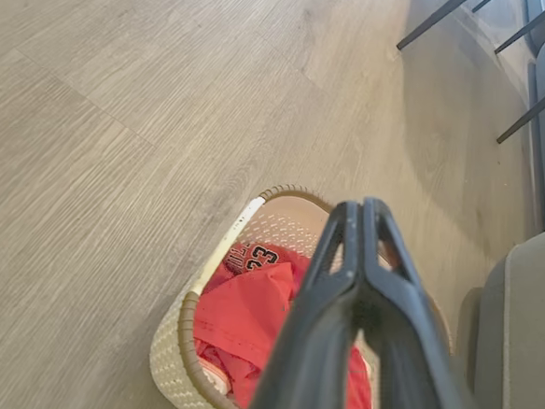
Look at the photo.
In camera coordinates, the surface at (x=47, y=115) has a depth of 22 in.
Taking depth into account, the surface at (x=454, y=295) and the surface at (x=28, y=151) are 27 in apart.
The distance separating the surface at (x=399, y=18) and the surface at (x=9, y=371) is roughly 41 in.
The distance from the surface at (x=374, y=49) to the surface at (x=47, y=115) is 27 in.
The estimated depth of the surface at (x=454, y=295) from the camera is 31 in.
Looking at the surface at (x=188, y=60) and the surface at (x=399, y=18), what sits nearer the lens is the surface at (x=188, y=60).
